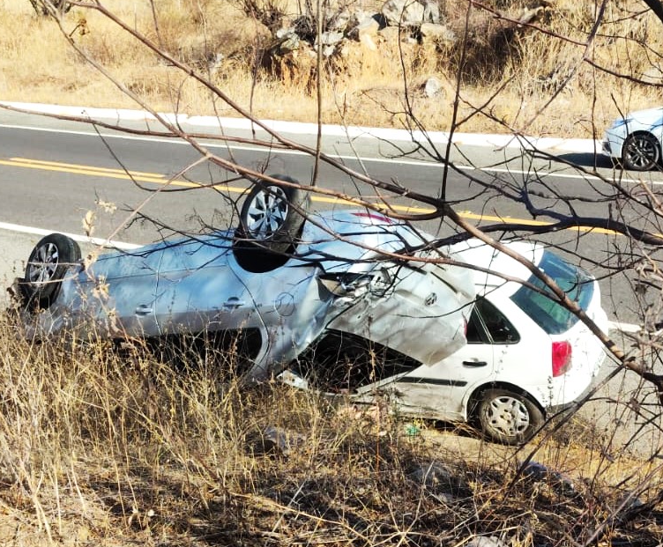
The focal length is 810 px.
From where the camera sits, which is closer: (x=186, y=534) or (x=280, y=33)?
(x=186, y=534)

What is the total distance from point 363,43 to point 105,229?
1168cm

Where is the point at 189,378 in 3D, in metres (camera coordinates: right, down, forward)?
(-0.89, 0.66, 5.15)

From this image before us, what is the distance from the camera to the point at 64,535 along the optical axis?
148 inches

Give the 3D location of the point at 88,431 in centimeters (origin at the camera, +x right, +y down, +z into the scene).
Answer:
(-145, 94, 488)

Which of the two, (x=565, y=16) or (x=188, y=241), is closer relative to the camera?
(x=188, y=241)

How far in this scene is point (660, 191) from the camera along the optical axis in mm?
3982

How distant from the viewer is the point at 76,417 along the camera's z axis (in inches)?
192

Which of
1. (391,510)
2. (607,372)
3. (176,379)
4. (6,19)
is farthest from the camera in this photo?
(6,19)

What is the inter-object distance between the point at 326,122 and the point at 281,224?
13026 millimetres

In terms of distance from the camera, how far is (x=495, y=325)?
575cm

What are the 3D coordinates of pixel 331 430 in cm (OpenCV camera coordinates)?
(0, 94, 486)

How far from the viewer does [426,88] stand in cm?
1828

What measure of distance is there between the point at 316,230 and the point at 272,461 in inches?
78.1

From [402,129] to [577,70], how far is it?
14.3 metres

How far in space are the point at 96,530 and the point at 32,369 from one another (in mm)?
1426

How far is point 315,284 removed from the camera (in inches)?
225

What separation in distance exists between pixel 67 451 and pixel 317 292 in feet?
6.53

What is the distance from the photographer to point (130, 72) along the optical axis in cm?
2276

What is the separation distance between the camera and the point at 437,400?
5.82 m

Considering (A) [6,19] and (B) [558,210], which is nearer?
(B) [558,210]

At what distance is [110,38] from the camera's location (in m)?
26.5

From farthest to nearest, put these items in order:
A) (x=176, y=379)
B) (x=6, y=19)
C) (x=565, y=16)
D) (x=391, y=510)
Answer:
(x=6, y=19) > (x=565, y=16) > (x=176, y=379) > (x=391, y=510)
